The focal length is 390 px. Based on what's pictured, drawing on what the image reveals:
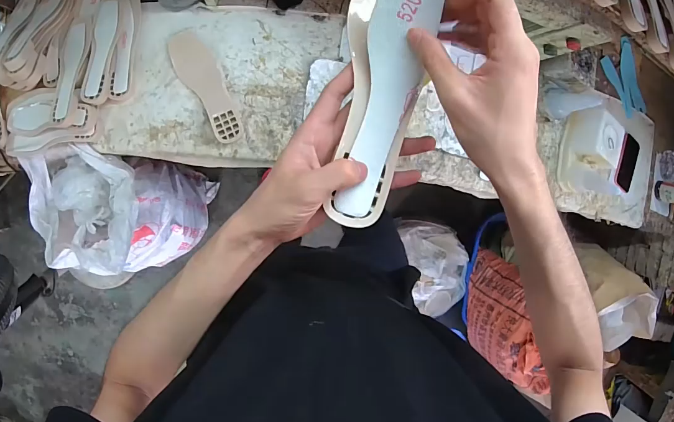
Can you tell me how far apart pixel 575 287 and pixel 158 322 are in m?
0.38

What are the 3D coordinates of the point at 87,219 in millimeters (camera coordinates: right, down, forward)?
(-534, -2, 703)

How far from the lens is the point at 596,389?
0.942 ft

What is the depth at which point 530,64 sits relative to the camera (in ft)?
0.71

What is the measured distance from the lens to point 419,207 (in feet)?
4.93

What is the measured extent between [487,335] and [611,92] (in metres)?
0.94

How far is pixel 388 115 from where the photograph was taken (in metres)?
0.30

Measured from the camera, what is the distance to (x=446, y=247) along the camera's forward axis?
1424mm

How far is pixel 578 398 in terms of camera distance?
0.28m

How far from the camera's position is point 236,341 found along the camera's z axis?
0.28 meters

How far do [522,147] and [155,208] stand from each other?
895mm

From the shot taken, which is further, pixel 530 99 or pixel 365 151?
pixel 365 151

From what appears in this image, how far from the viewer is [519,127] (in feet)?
0.77

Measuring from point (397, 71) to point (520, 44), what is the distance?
10.2 cm

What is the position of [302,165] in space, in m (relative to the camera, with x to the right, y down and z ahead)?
(-0.026, -0.035, 0.296)

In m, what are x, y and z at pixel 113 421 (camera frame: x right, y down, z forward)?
(-0.195, 0.177, 0.254)

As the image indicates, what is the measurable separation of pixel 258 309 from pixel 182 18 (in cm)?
59.4

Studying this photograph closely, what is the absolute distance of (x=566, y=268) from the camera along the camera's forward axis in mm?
281

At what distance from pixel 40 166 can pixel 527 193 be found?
83.6 cm
